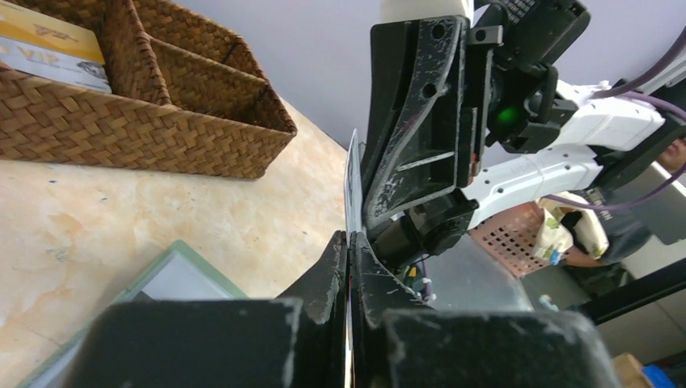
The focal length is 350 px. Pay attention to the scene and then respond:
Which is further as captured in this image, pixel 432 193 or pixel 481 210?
pixel 481 210

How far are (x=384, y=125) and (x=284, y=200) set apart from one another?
0.28 m

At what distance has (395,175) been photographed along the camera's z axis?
0.19 meters

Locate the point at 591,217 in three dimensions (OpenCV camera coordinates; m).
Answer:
(0.556, 0.055, 0.791)

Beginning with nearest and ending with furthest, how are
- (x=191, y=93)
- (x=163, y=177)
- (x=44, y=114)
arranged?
(x=44, y=114) < (x=163, y=177) < (x=191, y=93)

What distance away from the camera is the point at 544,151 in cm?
46.8

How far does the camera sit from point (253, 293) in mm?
326

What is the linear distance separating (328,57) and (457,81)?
512 mm

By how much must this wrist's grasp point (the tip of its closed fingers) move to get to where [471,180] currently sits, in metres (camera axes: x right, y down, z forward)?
(0.078, -0.028, 0.075)

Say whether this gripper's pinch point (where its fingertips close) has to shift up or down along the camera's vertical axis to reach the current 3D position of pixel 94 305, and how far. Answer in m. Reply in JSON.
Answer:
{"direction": "down", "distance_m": 0.055}

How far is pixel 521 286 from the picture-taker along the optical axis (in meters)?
0.94

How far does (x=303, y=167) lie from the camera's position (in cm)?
53.2

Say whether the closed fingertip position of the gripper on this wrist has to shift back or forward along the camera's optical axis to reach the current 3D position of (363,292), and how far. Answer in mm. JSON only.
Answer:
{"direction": "back", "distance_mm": 66}

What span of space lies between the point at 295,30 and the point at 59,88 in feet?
1.57

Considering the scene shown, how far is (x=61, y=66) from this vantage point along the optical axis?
310 mm

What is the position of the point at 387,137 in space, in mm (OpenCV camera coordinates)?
(21, -31, 188)

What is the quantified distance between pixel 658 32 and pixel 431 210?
0.58 m

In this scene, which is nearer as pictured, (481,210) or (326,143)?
(481,210)

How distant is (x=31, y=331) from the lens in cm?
20.0

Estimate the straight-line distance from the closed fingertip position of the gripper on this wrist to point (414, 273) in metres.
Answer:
0.42

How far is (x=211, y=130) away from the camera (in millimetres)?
321

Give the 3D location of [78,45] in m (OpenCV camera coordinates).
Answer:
(-0.265, -0.146, 0.339)

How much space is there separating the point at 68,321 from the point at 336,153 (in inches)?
18.93

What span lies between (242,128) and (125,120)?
0.336ft

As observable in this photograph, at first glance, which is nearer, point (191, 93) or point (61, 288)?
point (61, 288)

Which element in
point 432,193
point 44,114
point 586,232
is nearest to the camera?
point 432,193

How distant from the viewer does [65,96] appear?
0.747ft
